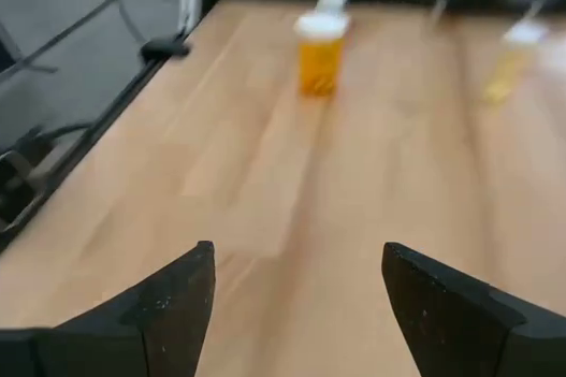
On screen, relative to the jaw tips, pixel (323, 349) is lower.
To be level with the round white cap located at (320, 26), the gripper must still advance 24.4 cm.
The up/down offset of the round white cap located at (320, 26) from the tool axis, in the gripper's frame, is 8.7 cm up.
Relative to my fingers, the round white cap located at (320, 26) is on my right.
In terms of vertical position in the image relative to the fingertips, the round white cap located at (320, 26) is further up.
